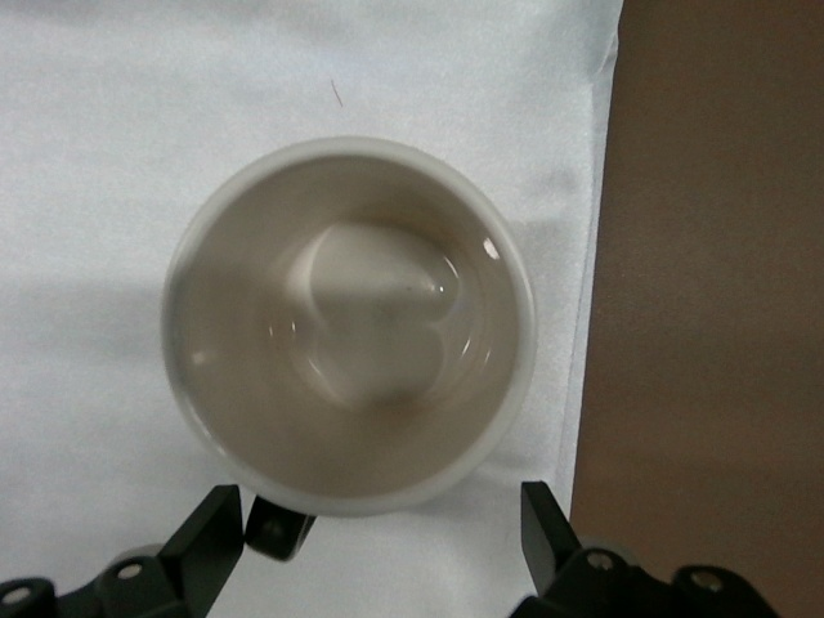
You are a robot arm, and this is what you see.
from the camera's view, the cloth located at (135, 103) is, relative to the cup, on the left.
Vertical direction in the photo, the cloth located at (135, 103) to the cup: down.
